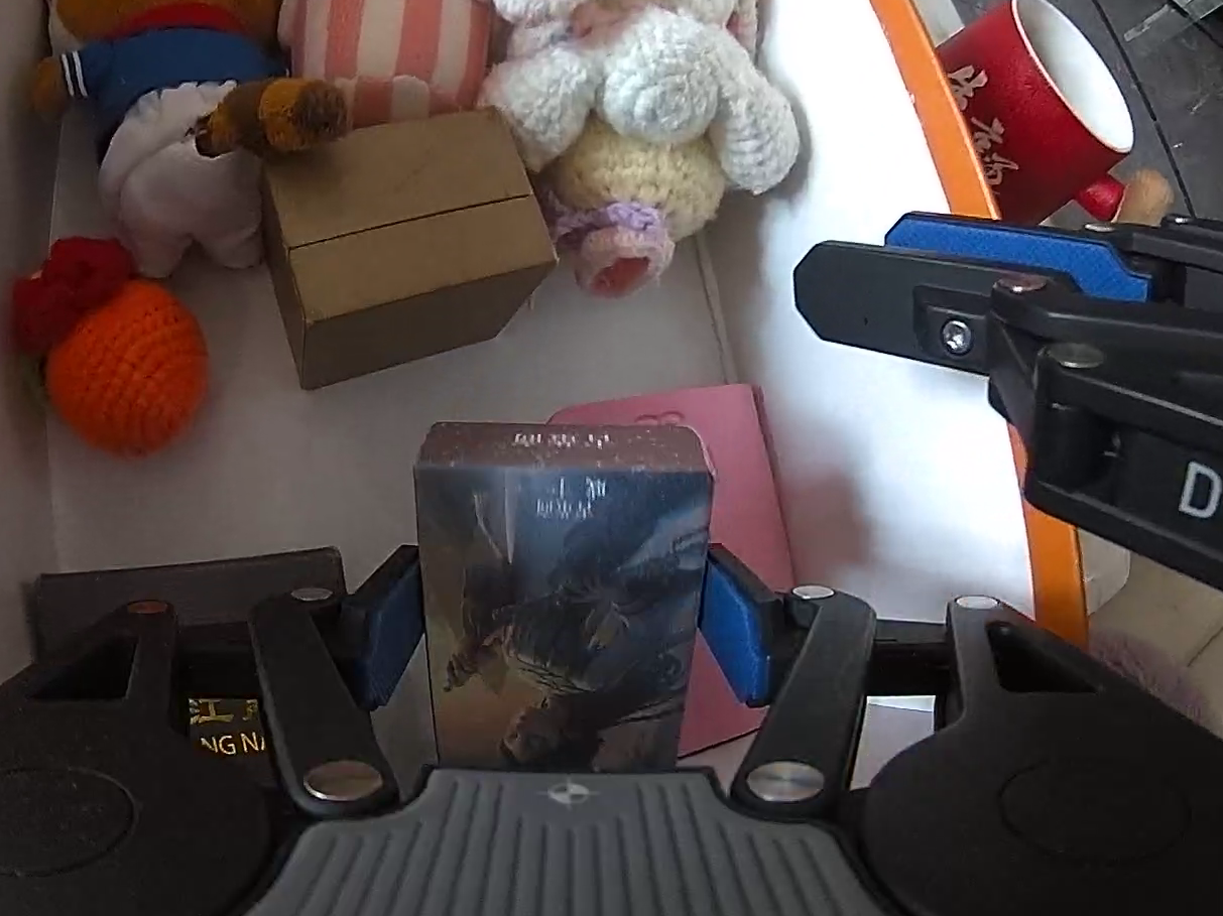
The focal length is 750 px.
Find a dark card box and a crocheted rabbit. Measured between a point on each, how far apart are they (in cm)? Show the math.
Dark card box: at (561, 586), depth ≈ 12.4 cm
Crocheted rabbit: at (646, 42), depth ≈ 16.4 cm
Gap across the image ≈ 11.6 cm
Depth gap = 16.4 - 12.4 = 4.0 cm
Total distance = sqrt(gap across the image^2 + depth gap^2) = sqrt(11.6^2 + 4.0^2) = 12.3 cm
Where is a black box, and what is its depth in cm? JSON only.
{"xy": [203, 597], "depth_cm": 14.3}
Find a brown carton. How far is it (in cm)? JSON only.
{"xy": [404, 244], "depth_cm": 15.4}
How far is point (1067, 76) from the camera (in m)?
0.261
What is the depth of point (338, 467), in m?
0.194
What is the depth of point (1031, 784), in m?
0.052
